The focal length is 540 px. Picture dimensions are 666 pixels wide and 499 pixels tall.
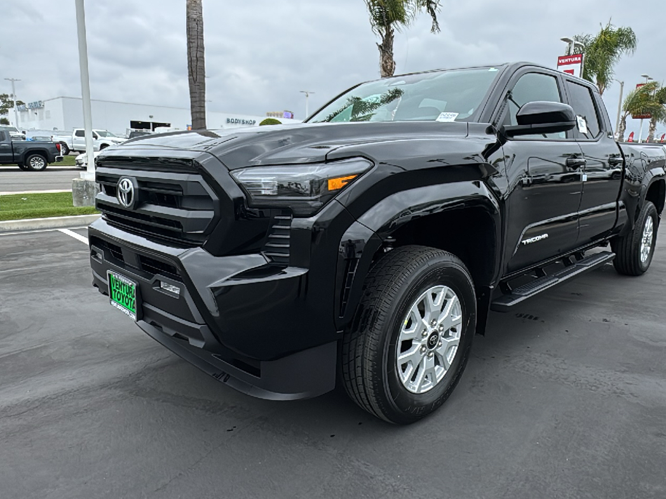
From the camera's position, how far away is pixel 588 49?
72.1ft

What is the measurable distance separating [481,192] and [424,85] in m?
1.18

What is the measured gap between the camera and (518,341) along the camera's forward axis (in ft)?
12.1

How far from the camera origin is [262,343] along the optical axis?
213 cm

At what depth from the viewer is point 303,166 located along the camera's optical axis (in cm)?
215

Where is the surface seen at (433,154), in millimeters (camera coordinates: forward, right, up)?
(2517, 482, 453)

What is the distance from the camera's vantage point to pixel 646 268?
565 cm

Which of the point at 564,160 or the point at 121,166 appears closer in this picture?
the point at 121,166

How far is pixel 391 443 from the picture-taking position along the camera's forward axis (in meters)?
2.49

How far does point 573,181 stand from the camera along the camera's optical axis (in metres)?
3.64

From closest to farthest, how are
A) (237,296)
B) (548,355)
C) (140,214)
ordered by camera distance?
(237,296)
(140,214)
(548,355)

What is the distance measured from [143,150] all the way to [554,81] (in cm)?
297

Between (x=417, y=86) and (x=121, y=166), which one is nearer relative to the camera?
(x=121, y=166)

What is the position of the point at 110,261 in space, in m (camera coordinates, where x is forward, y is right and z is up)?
(2.87, -1.15, -0.06)

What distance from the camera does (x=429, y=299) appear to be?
2.54m

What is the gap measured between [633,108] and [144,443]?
3892 centimetres

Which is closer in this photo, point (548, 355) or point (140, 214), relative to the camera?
point (140, 214)

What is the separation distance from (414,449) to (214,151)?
158 centimetres

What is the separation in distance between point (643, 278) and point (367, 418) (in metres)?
4.25

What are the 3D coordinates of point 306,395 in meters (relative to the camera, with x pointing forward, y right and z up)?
(2.26, -0.11, -0.61)

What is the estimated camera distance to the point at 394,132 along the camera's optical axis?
2.68 m

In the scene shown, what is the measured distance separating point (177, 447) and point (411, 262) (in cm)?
135

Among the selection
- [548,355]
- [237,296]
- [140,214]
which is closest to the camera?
[237,296]
